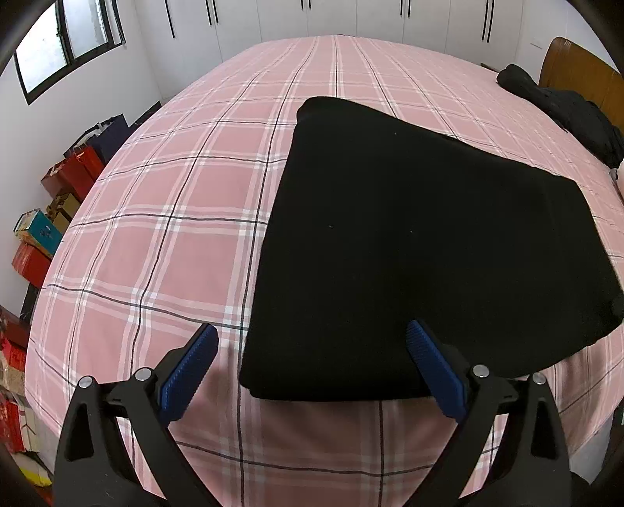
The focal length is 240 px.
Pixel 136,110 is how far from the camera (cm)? 158.0 centimetres.
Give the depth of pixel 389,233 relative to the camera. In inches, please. The camera is 6.1 inches from pixel 389,233.
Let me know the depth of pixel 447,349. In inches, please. Looks like 3.3 inches.
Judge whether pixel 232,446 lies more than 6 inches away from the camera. No
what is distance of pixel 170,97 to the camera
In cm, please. About 181.6 centimetres from the camera.
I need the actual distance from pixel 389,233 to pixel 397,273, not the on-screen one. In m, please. Roughly 0.030 metres.
